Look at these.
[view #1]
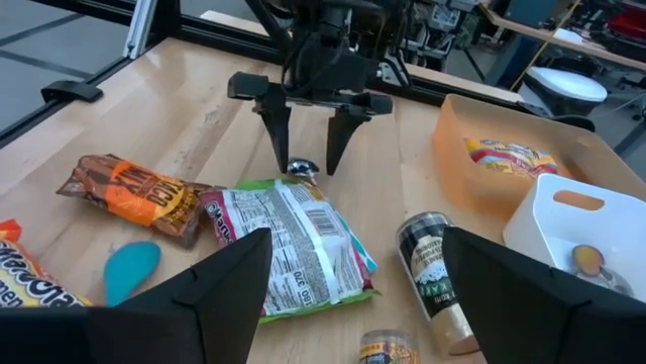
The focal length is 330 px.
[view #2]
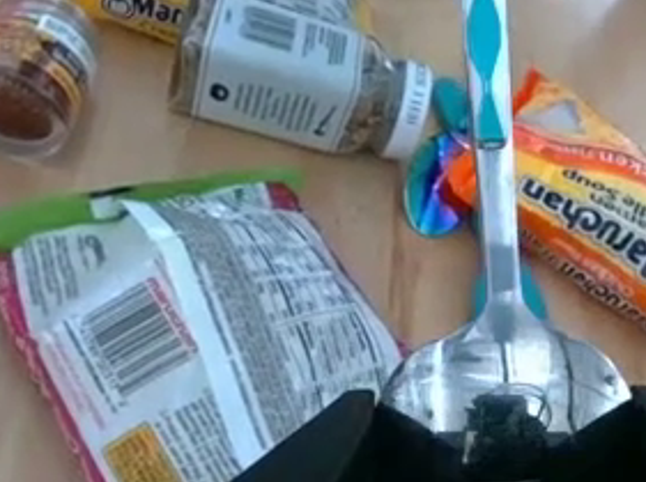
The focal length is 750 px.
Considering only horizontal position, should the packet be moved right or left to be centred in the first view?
Right
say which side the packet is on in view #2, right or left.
Left
